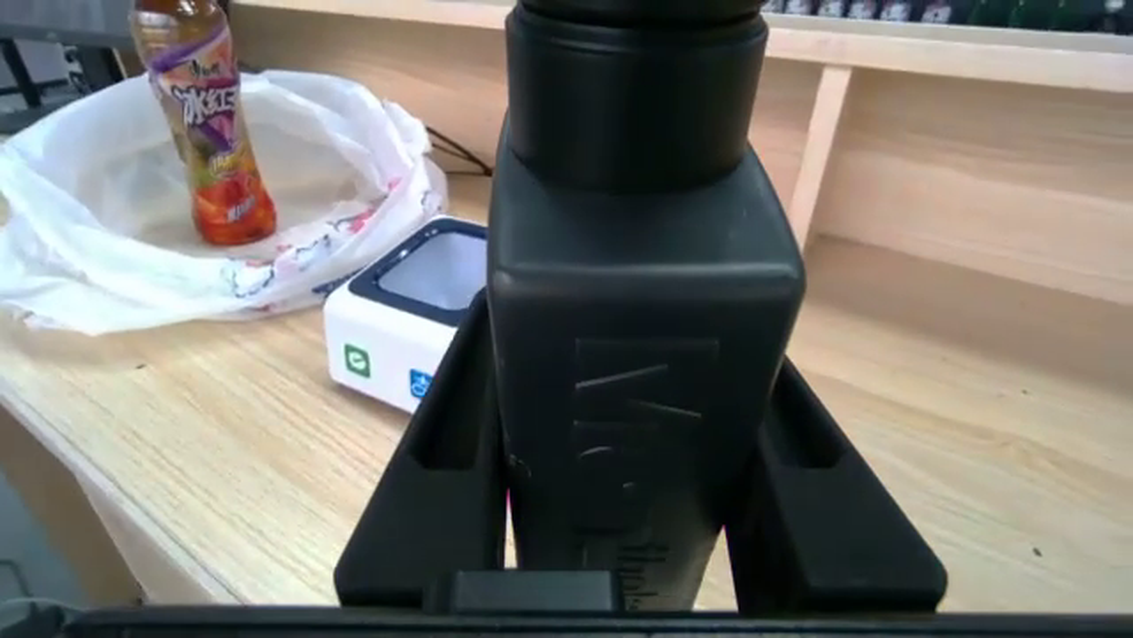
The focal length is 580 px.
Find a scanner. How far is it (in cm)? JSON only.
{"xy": [411, 319], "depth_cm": 30.1}
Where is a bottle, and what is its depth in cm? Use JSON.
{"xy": [631, 337], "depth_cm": 6.3}
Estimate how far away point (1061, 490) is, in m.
0.289
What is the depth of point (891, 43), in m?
0.365
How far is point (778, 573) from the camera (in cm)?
7.3
